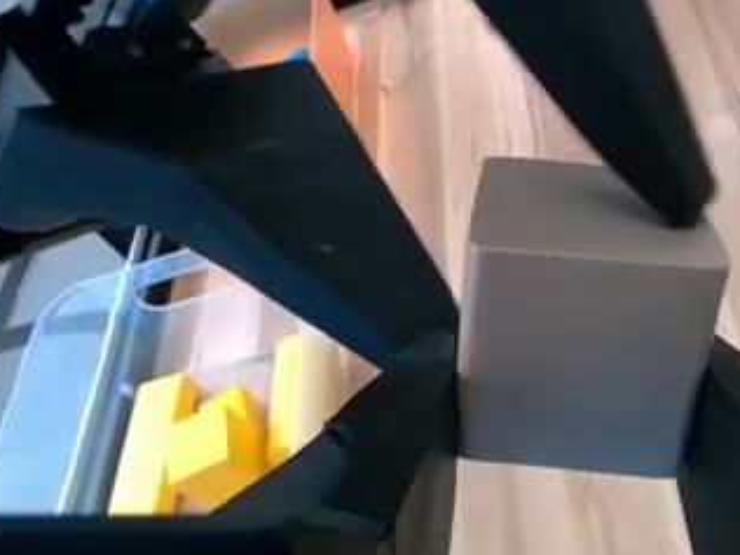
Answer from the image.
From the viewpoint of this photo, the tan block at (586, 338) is 87mm away.
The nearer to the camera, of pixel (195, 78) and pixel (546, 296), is pixel (546, 296).
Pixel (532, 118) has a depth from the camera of 454mm.
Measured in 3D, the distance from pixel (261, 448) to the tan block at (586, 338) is 305mm.
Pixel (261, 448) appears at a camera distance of 374mm.
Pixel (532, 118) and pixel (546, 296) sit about 389mm from each other.
